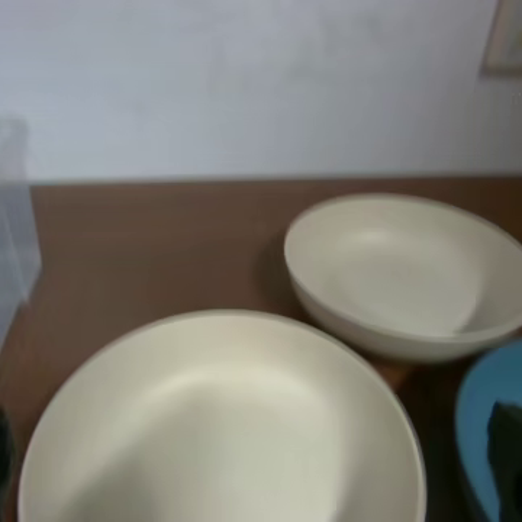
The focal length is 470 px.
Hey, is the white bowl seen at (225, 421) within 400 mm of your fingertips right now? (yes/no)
Yes.
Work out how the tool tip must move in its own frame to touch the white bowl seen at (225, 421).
Left by 10 mm, down by 153 mm, forward by 164 mm.
